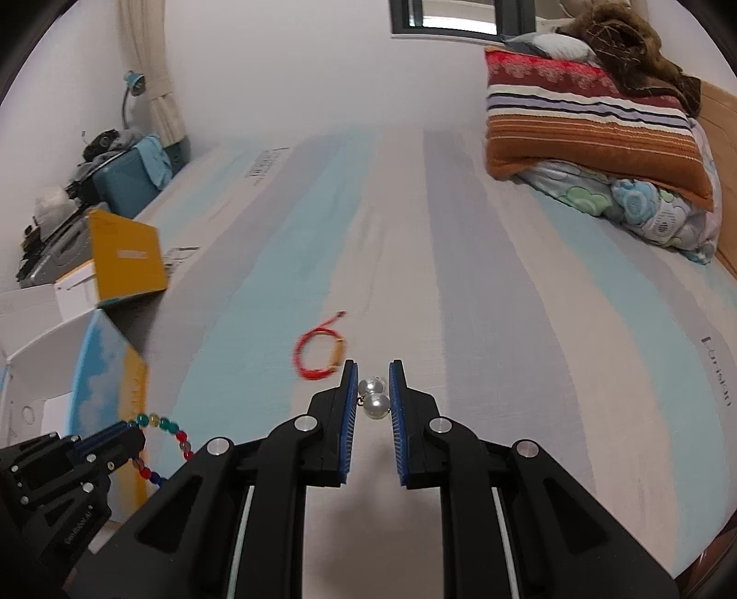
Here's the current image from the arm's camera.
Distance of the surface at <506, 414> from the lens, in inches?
About 9.5 inches
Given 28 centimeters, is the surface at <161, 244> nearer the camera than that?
No
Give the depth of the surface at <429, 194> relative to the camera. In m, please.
About 0.612 meters
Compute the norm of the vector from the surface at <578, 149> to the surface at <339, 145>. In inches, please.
About 29.3 inches
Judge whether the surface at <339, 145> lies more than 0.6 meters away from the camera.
Yes
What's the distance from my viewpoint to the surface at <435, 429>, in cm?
About 7.3 centimeters
